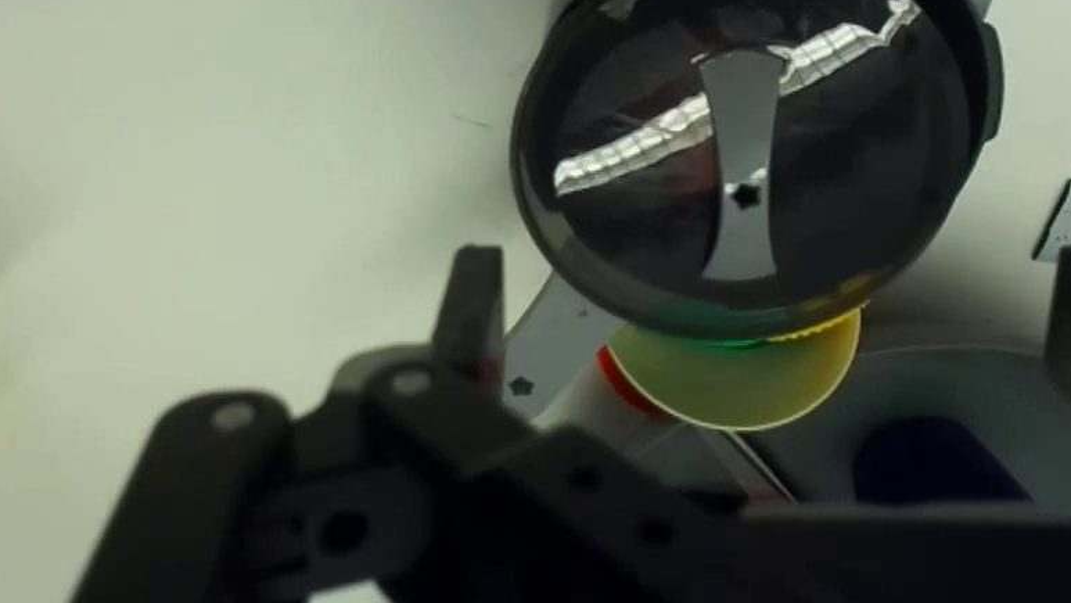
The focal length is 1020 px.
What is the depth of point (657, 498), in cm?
9.0
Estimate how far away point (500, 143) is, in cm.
35.3
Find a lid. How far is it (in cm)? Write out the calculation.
Position in the image: (746, 144)
Edges: (514, 142), (973, 142)
Apparent size = 973 - 514 = 459 px
True size ≈ 11.5 cm
Distance from the camera = focal length * true size / apparent size = 1020 * 11.5 / 459 = 25.6 cm
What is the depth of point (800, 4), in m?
0.23
